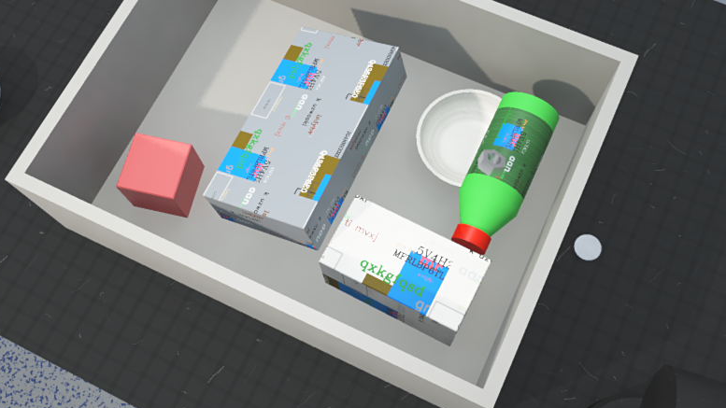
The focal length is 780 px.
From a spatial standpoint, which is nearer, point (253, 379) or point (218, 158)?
point (253, 379)

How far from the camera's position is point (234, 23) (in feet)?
2.542

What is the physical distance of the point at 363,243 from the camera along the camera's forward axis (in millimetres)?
621

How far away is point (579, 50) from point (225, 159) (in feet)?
0.972

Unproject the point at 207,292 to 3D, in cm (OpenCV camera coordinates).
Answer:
(-13.1, 7.5, 66.5)

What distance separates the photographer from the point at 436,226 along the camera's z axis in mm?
698

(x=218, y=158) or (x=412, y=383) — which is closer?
(x=412, y=383)

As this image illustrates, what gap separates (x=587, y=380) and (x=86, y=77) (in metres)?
0.477

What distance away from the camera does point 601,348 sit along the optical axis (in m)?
0.660

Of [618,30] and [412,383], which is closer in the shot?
[412,383]

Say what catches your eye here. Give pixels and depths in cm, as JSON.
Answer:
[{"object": "coin", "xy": [587, 247], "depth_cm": 68.8}, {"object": "bottle", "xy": [505, 191], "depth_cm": 62.8}, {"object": "nut", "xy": [491, 162], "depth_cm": 61.5}, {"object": "cube", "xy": [161, 175], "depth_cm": 66.7}]

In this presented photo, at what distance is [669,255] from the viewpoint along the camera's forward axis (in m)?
0.685

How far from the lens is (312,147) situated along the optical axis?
615 mm

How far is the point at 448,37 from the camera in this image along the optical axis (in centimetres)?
69.7

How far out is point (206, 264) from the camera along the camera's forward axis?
571 millimetres

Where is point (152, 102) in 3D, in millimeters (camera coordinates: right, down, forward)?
(-200, -97, 745)

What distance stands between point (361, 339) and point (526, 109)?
240 millimetres

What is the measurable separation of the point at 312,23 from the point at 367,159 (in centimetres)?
15.5
